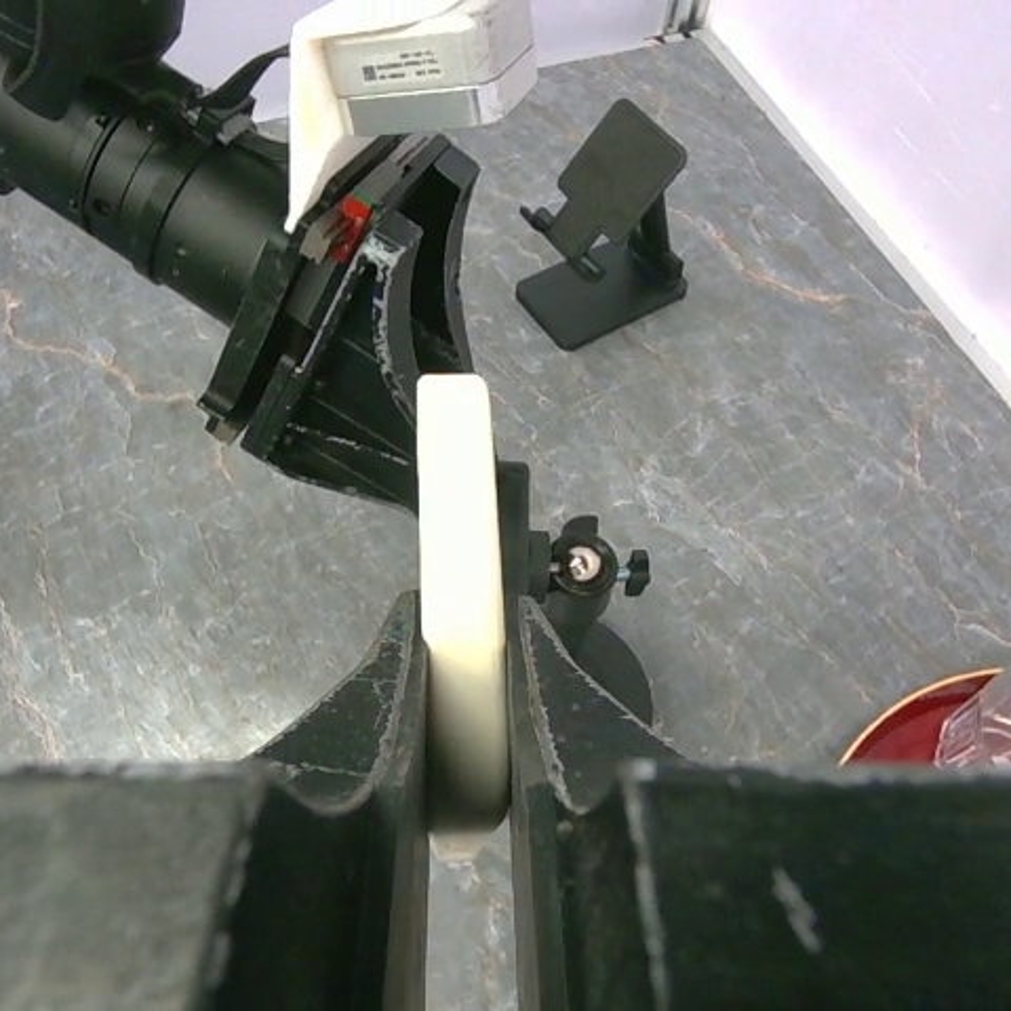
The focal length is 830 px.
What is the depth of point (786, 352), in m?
0.585
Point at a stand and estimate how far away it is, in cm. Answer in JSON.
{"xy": [611, 199], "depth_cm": 51.4}
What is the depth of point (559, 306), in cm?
59.3
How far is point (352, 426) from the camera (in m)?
0.280
